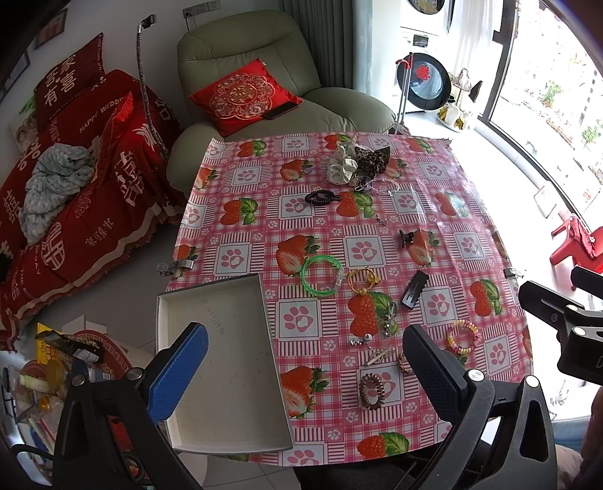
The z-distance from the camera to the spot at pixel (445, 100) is 47.0 inches.
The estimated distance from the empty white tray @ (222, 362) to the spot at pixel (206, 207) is 14.3 inches.
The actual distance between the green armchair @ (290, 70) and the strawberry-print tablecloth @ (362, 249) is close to 46.4 inches.
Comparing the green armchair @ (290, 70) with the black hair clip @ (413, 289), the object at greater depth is the green armchair.
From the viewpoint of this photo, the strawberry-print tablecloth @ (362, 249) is 17.2 inches away.
